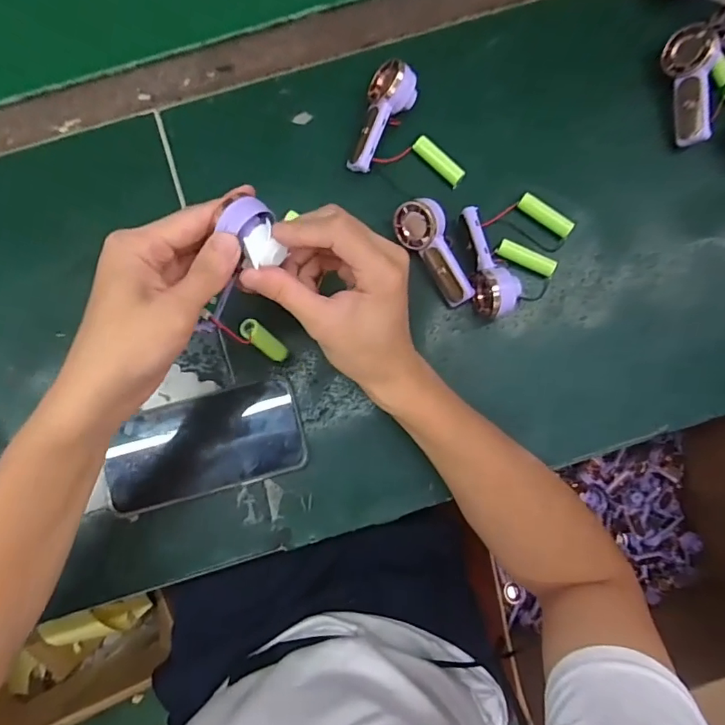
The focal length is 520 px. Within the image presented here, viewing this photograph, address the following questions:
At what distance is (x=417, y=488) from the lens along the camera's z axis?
16.91 inches

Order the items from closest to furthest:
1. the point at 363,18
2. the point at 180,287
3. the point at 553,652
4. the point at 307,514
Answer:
the point at 180,287 → the point at 553,652 → the point at 307,514 → the point at 363,18

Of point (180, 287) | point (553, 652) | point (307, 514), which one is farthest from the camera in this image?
point (307, 514)

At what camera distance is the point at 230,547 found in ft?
1.426

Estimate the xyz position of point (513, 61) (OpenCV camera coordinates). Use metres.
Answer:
(0.133, -0.265, 0.464)

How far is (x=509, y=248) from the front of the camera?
1.420 ft

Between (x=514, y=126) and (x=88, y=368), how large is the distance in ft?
1.310

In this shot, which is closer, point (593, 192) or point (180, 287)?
point (180, 287)

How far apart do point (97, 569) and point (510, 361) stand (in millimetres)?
395

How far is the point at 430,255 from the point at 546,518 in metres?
0.223

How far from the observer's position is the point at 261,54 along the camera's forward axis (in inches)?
18.30

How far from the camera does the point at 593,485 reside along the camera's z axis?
3.055ft

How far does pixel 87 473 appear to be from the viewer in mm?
305

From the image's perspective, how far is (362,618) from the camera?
1.685 feet

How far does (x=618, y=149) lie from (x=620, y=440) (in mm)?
250

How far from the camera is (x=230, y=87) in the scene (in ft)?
1.507

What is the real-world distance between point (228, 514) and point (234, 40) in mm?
422

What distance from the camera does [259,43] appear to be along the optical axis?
1.544 ft

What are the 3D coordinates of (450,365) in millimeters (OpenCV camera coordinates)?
(75, 3, 443)

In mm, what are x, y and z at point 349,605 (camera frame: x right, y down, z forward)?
(-13, 250, 522)

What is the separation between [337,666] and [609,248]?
1.386ft

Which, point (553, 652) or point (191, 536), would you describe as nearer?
point (553, 652)
